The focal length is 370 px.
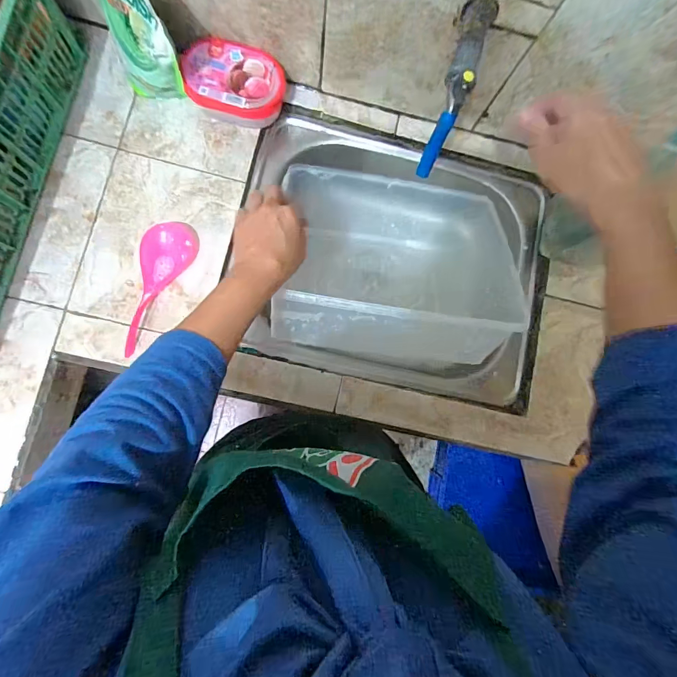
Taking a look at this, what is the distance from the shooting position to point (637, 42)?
399 mm

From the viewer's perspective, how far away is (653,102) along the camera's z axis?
46.2cm

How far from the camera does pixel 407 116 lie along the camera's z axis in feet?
1.885

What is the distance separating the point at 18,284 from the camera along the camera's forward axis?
50.3cm

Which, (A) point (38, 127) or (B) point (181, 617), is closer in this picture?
(B) point (181, 617)

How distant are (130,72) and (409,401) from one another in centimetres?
62.8

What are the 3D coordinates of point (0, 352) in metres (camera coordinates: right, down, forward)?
(-0.456, 0.018, 0.495)

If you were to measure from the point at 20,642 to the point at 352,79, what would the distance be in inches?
26.15

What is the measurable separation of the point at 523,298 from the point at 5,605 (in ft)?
2.152

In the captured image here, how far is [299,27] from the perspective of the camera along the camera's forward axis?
1.544ft

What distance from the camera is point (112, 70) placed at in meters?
0.542

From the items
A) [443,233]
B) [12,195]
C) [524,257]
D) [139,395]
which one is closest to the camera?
[139,395]

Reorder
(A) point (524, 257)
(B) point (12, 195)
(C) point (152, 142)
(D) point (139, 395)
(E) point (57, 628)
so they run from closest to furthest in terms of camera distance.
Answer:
(E) point (57, 628)
(D) point (139, 395)
(B) point (12, 195)
(C) point (152, 142)
(A) point (524, 257)

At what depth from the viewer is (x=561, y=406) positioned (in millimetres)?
551

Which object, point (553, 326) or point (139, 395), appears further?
point (553, 326)

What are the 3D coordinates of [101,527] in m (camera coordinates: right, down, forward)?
(-0.148, 0.117, 0.233)

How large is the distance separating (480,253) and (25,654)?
0.685m

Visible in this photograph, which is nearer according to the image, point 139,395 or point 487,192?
point 139,395

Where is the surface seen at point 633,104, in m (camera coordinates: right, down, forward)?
(0.379, -0.300, 0.466)

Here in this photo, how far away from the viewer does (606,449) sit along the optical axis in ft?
0.996

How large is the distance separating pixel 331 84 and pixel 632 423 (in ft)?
1.910

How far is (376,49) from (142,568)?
60.0cm

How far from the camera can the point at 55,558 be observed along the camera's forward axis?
209 mm
